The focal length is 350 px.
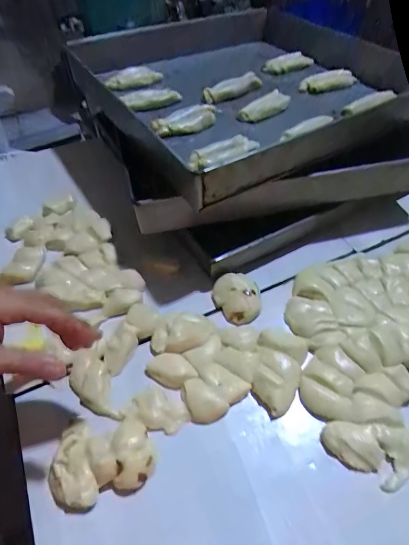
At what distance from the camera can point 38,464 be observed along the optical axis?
348 millimetres

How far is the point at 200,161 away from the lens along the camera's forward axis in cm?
46.5

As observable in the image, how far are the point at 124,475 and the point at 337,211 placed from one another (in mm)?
441

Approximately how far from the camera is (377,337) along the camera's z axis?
406mm

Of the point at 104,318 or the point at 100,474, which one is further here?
the point at 104,318

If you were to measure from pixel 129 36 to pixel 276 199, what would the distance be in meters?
0.440

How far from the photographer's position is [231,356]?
40.6 centimetres

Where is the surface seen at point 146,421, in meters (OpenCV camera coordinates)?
(-0.059, 0.150, 0.359)

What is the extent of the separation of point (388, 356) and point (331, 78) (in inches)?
19.64

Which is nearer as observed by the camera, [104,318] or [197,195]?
[197,195]

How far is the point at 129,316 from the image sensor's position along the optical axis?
0.445 m

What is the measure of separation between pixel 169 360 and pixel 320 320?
187mm

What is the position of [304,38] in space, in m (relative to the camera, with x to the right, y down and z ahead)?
(0.259, -0.604, 0.914)

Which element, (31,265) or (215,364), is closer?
(215,364)

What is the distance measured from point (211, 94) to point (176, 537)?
0.613 meters

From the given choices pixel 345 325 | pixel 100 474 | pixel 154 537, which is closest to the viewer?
pixel 100 474

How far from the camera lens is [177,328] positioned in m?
0.421

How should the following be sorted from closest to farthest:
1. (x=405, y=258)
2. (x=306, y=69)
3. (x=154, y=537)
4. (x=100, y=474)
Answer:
1. (x=100, y=474)
2. (x=154, y=537)
3. (x=405, y=258)
4. (x=306, y=69)

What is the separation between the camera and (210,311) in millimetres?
462

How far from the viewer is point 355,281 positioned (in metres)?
0.473

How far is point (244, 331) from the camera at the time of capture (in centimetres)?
42.5

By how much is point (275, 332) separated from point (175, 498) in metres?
0.208

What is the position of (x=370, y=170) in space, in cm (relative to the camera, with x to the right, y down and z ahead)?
(23.2, -14.3, 49.5)
